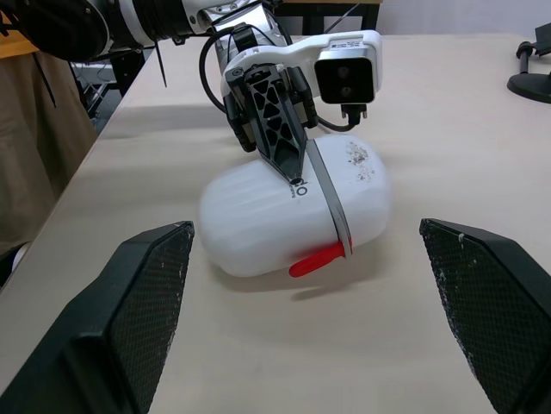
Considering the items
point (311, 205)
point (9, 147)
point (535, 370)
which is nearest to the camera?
point (535, 370)

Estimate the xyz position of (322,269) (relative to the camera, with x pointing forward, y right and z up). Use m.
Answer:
(0.195, 0.026, -0.035)

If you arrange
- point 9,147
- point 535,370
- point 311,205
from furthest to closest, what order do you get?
point 9,147 > point 311,205 > point 535,370

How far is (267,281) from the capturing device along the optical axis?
7.45 inches

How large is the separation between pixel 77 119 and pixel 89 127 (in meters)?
0.04

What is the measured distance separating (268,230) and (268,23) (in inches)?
7.10

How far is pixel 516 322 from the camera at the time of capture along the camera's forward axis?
0.06 metres

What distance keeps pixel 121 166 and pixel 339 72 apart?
19.1 centimetres

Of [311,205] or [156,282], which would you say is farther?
[311,205]

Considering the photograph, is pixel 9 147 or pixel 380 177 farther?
pixel 9 147

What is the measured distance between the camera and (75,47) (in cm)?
28.0

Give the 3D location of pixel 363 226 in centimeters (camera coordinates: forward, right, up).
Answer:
(17.0, 4.4, -0.9)

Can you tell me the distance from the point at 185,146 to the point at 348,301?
211mm

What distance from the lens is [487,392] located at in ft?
0.24

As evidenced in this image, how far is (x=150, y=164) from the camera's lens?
284 millimetres

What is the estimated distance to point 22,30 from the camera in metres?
0.27

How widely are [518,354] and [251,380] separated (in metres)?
0.11

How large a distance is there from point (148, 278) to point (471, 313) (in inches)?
2.90

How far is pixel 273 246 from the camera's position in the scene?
16.9 cm

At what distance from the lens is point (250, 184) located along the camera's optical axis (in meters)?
0.18

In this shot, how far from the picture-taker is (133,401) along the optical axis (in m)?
0.07

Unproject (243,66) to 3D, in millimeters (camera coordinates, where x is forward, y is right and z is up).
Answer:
(218, -22, 93)

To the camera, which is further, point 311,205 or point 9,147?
point 9,147
